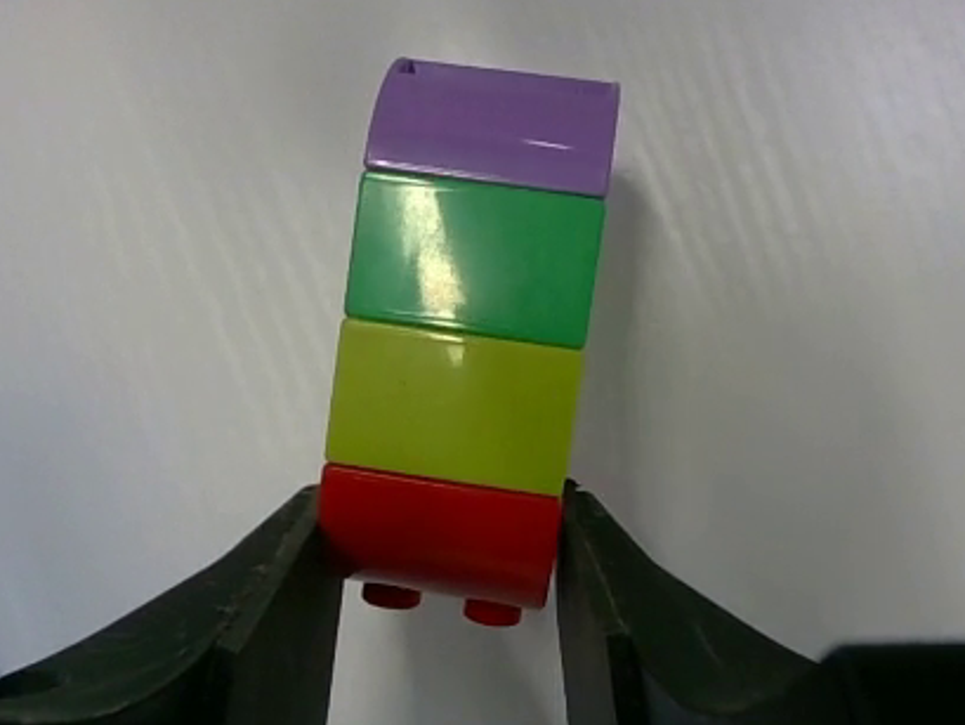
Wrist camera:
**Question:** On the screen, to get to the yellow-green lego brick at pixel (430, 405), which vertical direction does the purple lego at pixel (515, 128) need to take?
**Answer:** down

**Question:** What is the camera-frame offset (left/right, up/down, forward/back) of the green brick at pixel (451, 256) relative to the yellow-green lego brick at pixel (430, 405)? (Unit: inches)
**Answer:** right by 0.1 inches, then up by 0.8 inches, then back by 0.0 inches

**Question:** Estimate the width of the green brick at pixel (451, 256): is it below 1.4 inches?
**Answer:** yes

